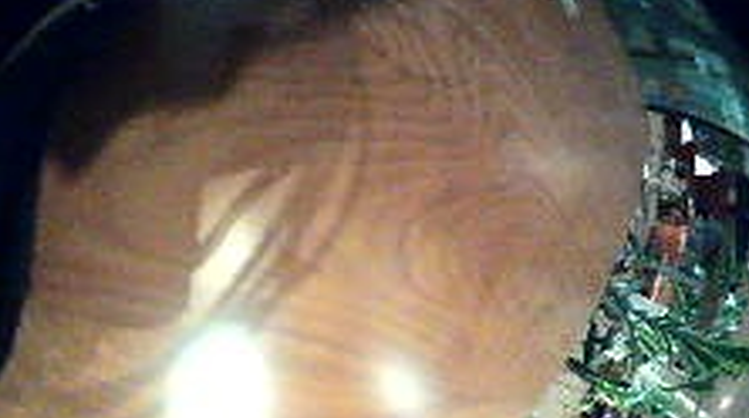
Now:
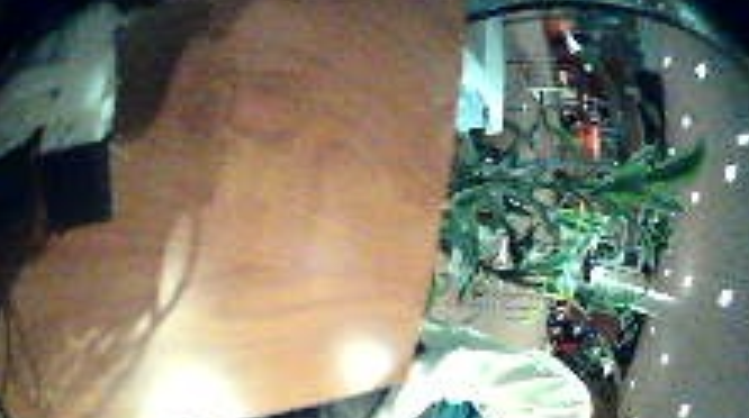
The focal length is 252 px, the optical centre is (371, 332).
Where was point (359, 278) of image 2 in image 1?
[509, 400]
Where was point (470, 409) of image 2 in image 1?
out of view
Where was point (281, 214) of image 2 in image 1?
[498, 360]
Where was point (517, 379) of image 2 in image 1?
out of view
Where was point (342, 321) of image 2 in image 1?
out of view
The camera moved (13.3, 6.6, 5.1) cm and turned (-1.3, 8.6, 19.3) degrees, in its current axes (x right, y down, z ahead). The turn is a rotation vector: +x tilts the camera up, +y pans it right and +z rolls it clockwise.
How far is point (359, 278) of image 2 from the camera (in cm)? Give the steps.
Same point in image 1: (509, 400)
Lens distortion: too large to triangulate
Depth by eye ≈ 21.1 cm
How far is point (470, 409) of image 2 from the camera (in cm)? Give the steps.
Same point in image 1: out of view, so can't triangulate
Depth by eye ≈ 60.9 cm
